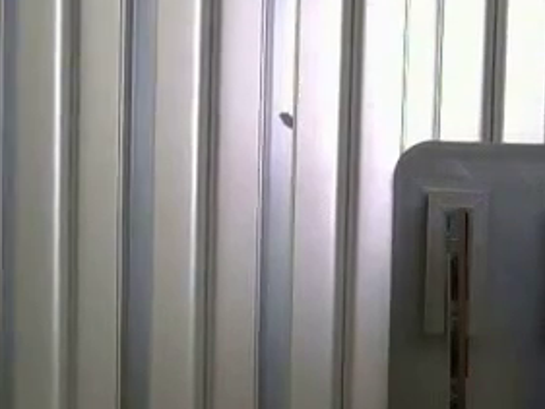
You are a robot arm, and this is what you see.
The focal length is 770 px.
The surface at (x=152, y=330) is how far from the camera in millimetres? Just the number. 221
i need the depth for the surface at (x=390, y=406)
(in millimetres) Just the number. 204
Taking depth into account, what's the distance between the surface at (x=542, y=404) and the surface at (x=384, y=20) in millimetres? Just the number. 113
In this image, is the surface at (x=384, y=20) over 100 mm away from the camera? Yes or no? yes
